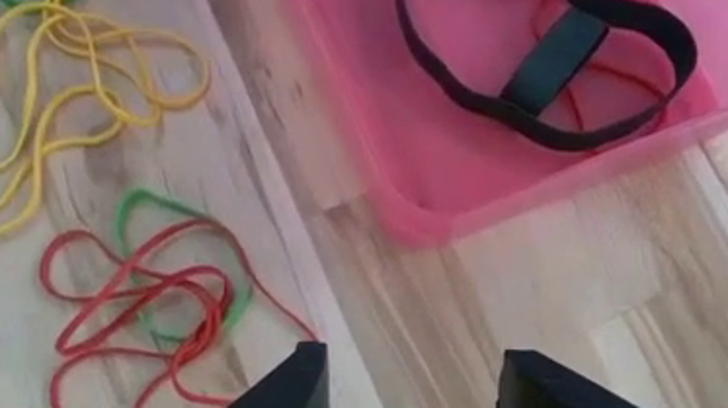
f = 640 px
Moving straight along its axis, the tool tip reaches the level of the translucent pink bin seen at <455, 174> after 0.168 meters.
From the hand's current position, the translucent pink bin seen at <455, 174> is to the right.
